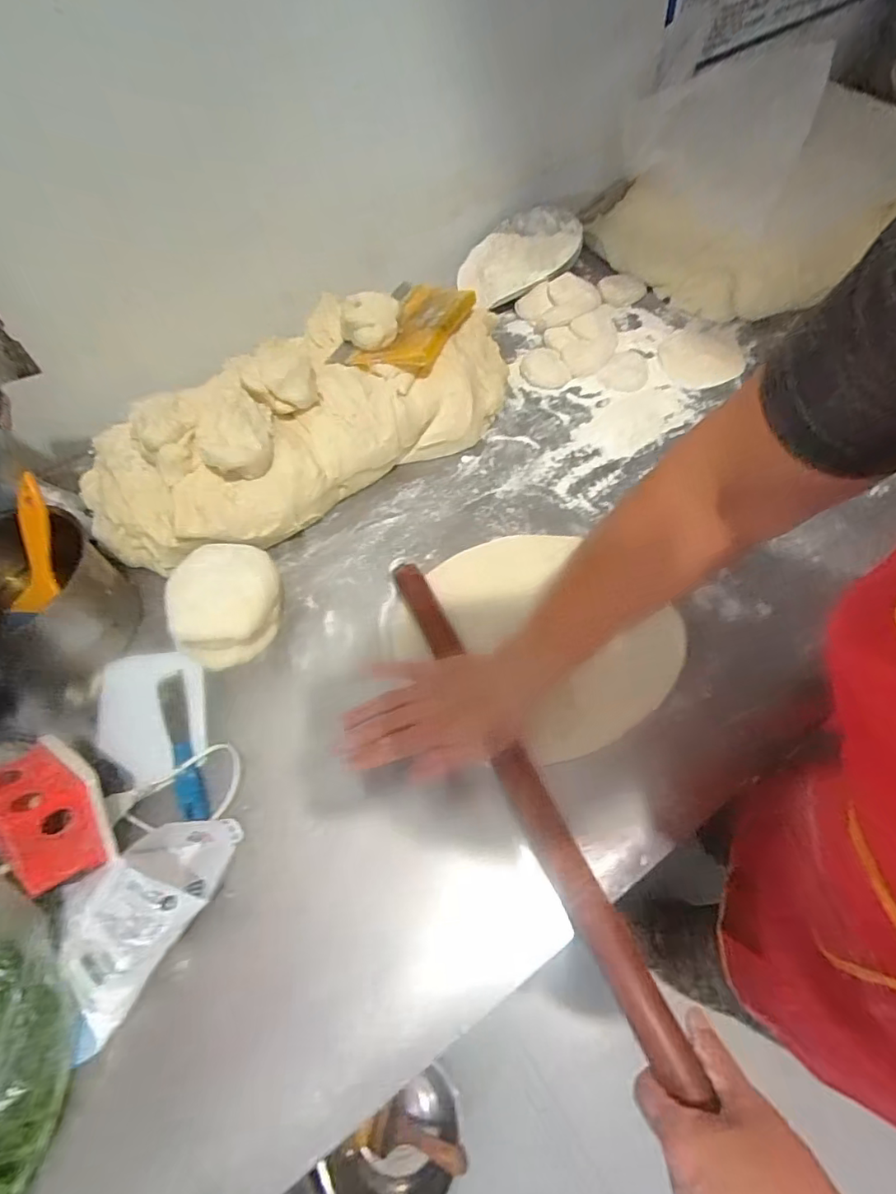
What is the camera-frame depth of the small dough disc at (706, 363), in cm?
70.5
